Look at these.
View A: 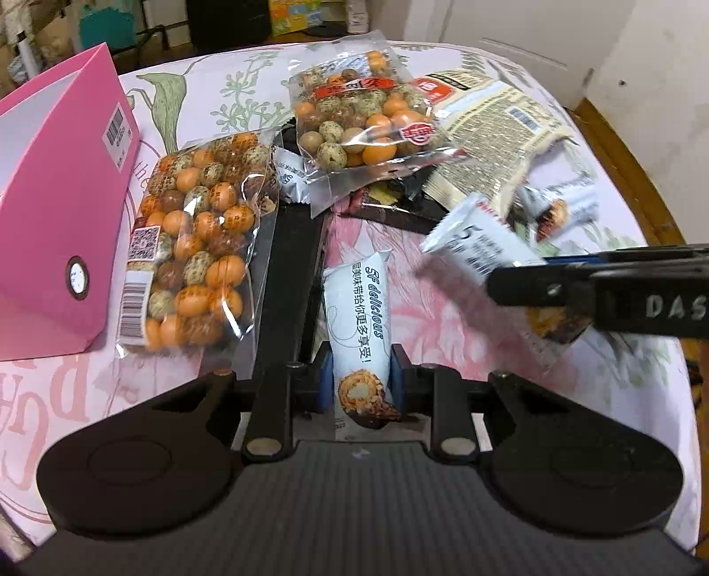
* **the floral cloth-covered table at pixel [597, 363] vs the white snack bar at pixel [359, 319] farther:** The floral cloth-covered table.
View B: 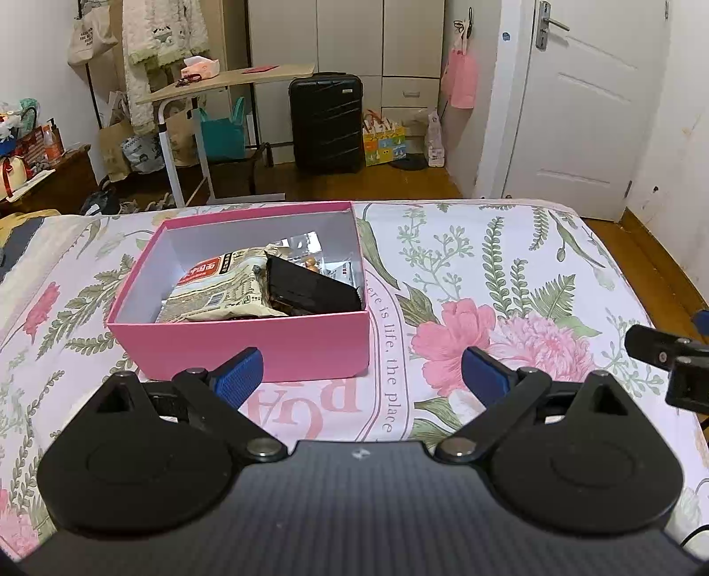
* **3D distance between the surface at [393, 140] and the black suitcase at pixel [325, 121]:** 43.7 centimetres.
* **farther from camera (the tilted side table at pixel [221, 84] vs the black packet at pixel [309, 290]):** The tilted side table.
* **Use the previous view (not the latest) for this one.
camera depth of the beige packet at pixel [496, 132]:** 21.1 centimetres.
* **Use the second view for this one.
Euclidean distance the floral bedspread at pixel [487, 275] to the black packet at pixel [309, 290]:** 28.0 centimetres.
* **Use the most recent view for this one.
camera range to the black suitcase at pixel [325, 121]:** 150.3 centimetres.
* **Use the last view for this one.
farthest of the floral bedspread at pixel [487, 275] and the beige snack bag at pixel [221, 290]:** The floral bedspread.
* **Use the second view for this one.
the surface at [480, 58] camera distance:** 113.5 centimetres.
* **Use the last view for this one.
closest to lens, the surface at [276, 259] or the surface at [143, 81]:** The surface at [276, 259].
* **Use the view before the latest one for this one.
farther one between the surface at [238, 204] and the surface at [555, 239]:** The surface at [555, 239].
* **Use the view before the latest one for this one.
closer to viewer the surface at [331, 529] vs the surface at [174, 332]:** The surface at [331, 529].
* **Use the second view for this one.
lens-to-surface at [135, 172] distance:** 149.9 centimetres.
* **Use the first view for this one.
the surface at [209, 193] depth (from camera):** 17.0 centimetres.
